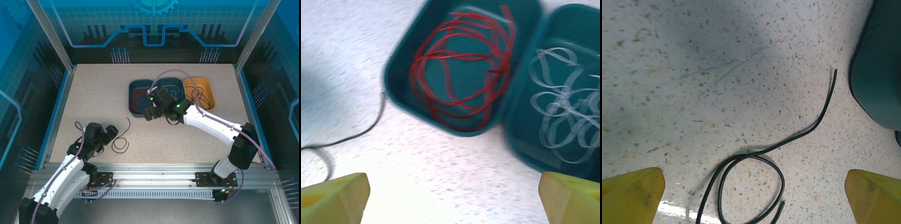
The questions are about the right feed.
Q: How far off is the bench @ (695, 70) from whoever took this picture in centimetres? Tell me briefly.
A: The camera is 13.0 centimeters from the bench @ (695, 70).
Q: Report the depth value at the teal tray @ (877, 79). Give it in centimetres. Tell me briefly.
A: 19.3 centimeters.
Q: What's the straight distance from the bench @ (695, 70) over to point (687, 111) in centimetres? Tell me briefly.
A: Close to 3.0 centimeters.
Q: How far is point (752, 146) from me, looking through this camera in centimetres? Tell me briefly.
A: Estimated at 16.0 centimeters.
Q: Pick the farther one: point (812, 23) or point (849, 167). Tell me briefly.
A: Point (849, 167), I'd say.
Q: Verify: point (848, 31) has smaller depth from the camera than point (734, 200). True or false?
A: False
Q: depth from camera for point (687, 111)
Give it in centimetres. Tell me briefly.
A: Looks like 12.9 centimeters.
